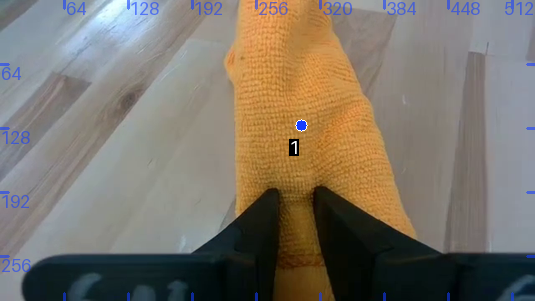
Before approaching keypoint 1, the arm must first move two millimetres right and twenty-nine millimetres up.
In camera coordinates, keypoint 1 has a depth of one hundred seven millimetres.
